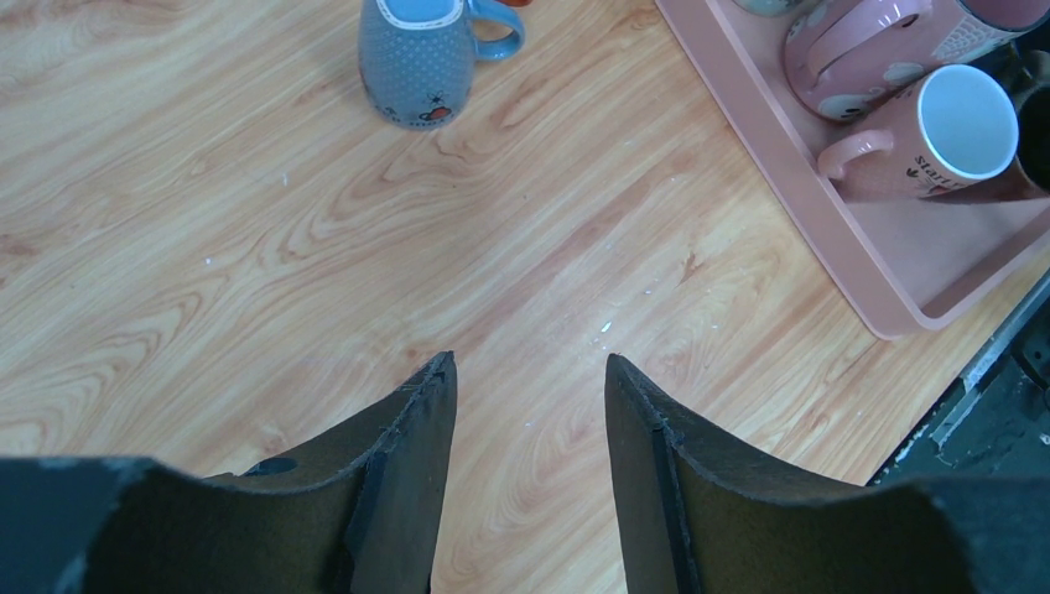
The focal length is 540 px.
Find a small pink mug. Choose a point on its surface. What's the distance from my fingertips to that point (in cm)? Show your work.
Where the fingertips would meet: pixel (529, 364), depth: about 14.9 cm
Small pink mug: pixel (950, 108), depth: about 32.5 cm
Forward = object depth - fingertip depth = 32.5 - 14.9 = 17.6 cm
Right of the fingertips: about 25.7 cm
Down from the fingertips: about -13.7 cm
Distance = sqrt(forward^2 + right^2 + down^2) = sqrt(17.6^2 + 25.7^2 + (-13.7)^2) = 34.0 cm
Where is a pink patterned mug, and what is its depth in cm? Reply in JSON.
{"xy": [913, 36], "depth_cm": 29.1}
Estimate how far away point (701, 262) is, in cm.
37.3
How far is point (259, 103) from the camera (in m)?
0.322
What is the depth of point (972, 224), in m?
0.405
